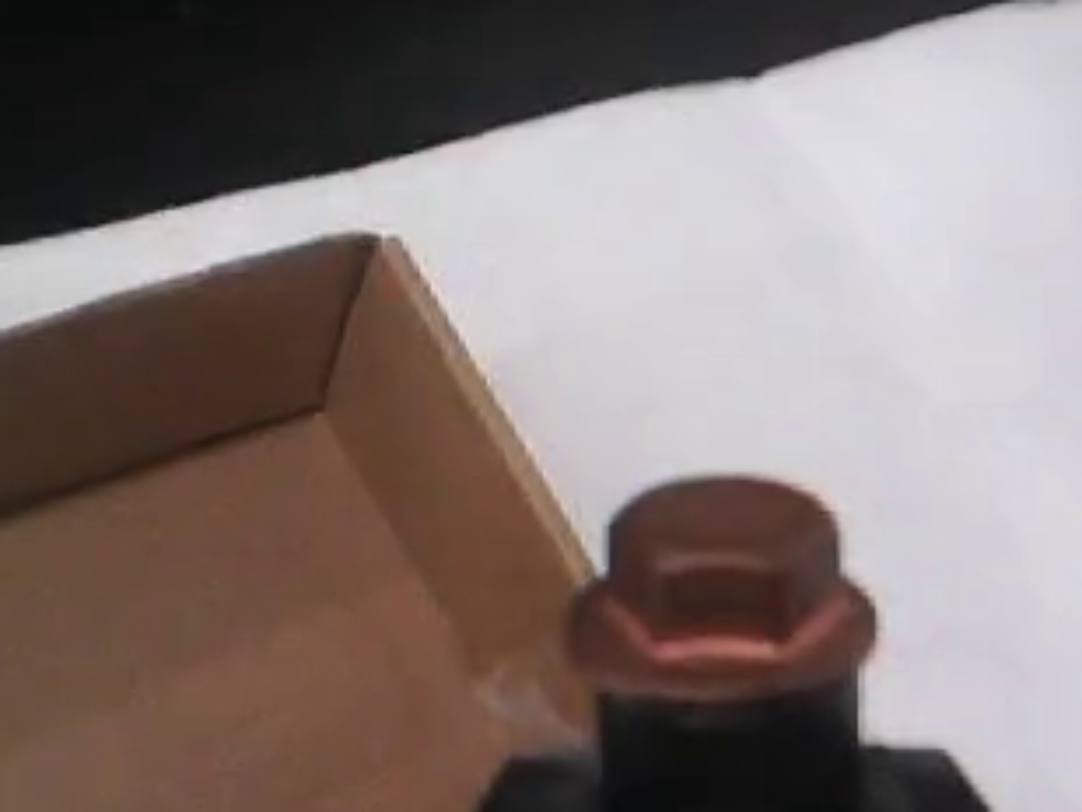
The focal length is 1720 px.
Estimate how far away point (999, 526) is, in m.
0.327
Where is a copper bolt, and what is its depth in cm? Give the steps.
Location: (726, 600)
Endpoints: (579, 601), (844, 579)
Size in the image = √((844 − 579)² + (601 − 579)²) = 266 px
Actual size ≈ 1.6 cm
Distance = focal length × actual size ÷ size in the image = 1720 × 1.6 ÷ 266 = 10.3 cm
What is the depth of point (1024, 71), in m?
0.400
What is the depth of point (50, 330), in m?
0.244
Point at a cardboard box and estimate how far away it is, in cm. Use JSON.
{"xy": [57, 677], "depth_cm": 25.8}
